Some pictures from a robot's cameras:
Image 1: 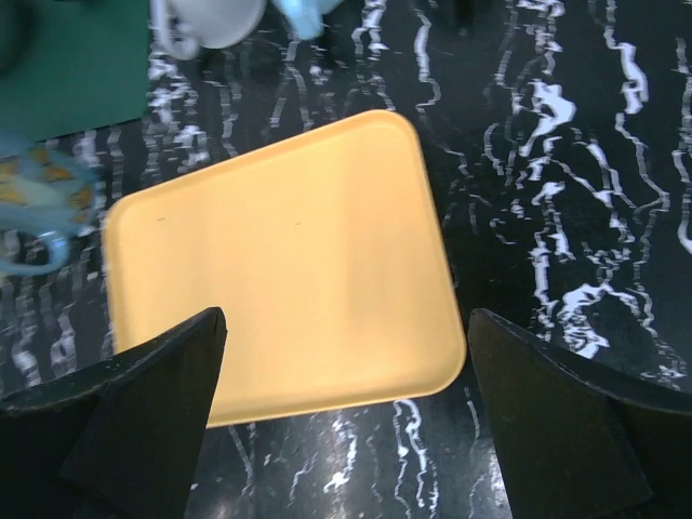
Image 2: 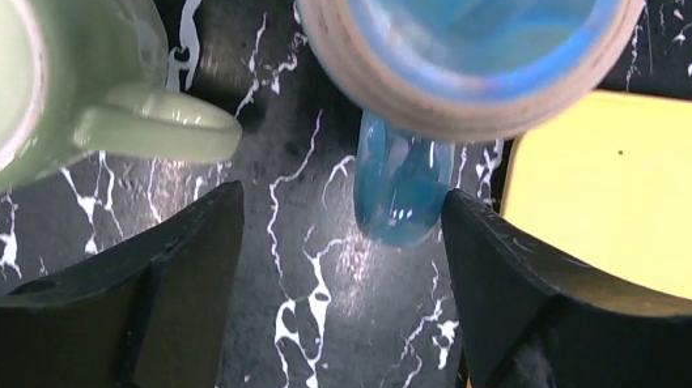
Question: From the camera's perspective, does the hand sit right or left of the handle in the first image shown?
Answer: Right.

